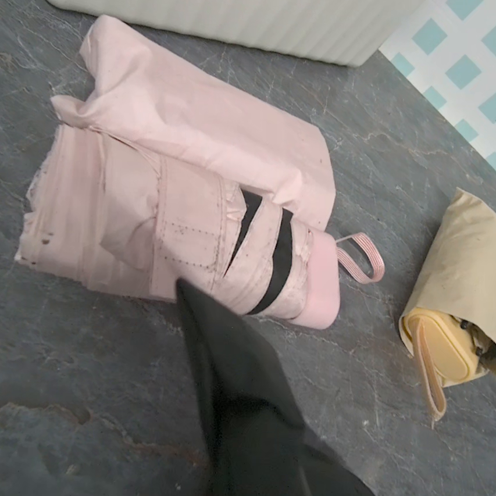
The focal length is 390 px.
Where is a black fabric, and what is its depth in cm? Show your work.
Location: (282, 251)
Endpoints: (262, 311), (291, 225)
Size in pixels = √((291 − 262)² + (311 − 225)²) = 91 px
True size ≈ 4.3 cm
Distance = focal length × true size ÷ size in pixels = 390 × 4.3 ÷ 91 = 18.4 cm
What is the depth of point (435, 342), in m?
0.247
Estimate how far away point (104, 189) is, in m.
0.147
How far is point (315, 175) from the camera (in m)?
0.252
